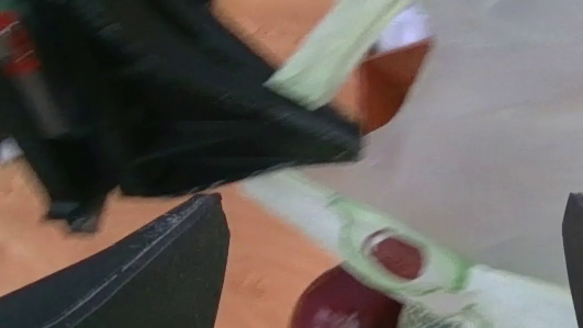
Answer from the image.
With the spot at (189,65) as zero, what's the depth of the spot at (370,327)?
approx. 15.7 centimeters
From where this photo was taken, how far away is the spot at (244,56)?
approx. 24.0 centimeters
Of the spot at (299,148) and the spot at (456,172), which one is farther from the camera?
the spot at (456,172)
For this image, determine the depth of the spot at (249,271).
approx. 54.6 centimeters
